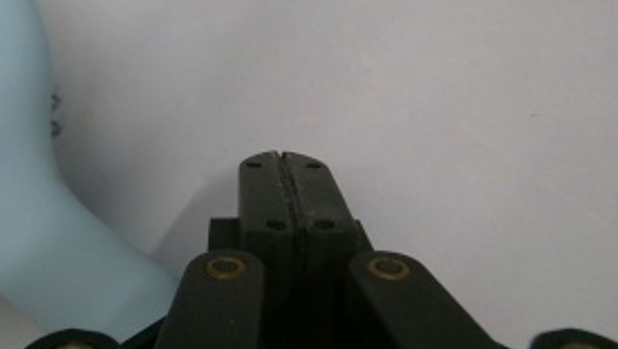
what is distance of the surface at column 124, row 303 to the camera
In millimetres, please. roughly 76mm
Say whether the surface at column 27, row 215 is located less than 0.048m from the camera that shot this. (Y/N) N
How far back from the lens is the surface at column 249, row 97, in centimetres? roughly 12.0cm
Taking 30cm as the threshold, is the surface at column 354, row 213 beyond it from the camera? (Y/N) N
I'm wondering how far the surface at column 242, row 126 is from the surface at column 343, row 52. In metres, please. roughly 0.033m
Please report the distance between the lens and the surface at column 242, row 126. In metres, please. roughly 0.118m
